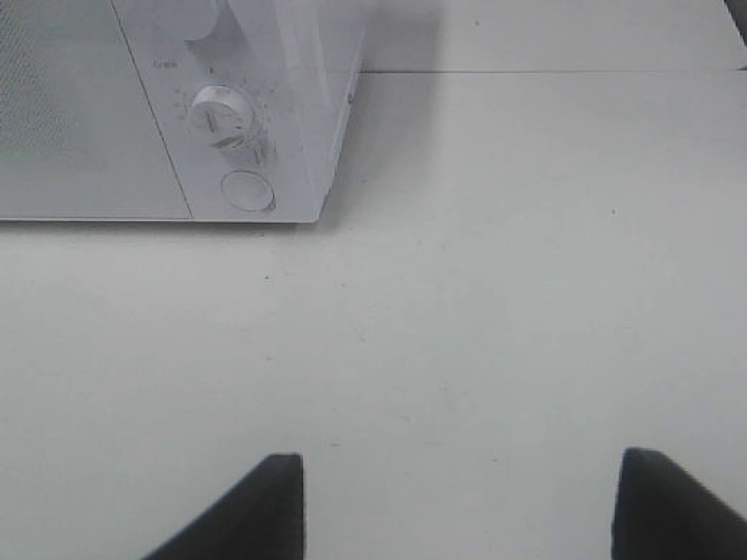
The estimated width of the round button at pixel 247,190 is 34 mm.
